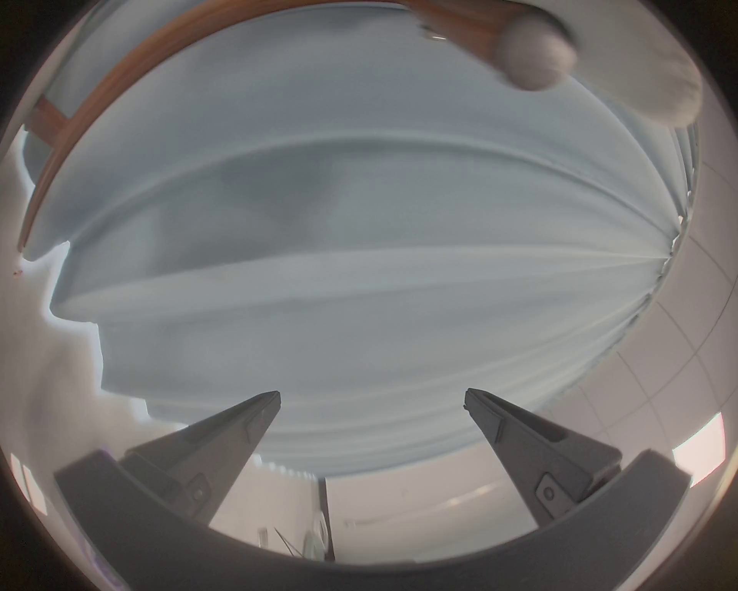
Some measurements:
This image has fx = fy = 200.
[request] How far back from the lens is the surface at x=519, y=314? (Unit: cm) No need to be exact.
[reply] 30 centimetres.
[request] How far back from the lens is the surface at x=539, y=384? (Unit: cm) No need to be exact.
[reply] 58 centimetres.
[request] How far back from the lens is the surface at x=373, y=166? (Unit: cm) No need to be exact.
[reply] 17 centimetres.
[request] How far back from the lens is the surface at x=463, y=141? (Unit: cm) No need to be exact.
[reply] 19 centimetres.
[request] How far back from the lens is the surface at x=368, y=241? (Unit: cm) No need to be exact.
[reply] 15 centimetres.
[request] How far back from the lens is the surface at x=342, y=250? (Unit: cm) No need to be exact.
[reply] 15 centimetres.
